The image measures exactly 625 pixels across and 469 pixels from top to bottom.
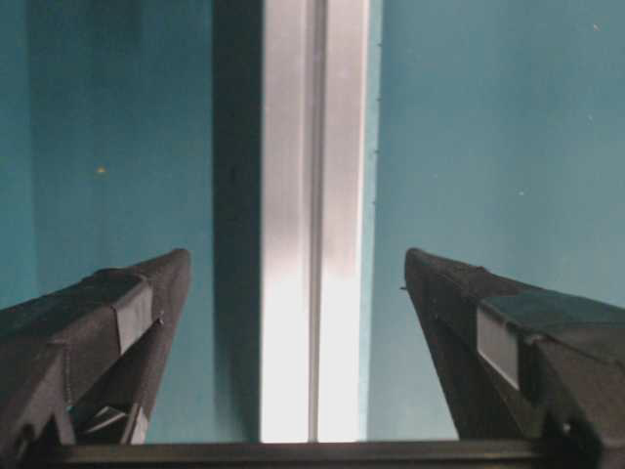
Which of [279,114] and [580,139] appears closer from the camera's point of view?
[279,114]

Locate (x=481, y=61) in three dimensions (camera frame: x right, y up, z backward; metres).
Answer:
(0.069, 0.064, -0.236)

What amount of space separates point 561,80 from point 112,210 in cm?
18.0

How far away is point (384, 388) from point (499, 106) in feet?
0.40

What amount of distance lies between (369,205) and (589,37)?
10.5 centimetres

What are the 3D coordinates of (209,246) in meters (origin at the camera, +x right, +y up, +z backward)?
(-0.036, -0.006, -0.246)

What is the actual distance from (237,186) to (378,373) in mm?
95

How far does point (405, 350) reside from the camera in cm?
25.2

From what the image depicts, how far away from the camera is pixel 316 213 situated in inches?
7.69

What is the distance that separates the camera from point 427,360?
253mm

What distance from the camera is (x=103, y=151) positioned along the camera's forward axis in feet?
0.79

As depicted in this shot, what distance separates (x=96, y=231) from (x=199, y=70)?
75mm

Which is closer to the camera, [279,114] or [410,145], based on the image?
[279,114]

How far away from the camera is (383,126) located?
9.42 inches

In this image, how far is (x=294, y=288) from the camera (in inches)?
7.88

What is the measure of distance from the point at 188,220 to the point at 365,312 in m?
0.08

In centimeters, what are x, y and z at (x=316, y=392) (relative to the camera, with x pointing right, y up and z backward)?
(0.5, -5.4, -20.6)

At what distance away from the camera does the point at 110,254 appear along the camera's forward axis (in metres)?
0.25

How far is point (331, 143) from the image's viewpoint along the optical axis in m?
0.19

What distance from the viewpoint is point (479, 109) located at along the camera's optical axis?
0.24 metres
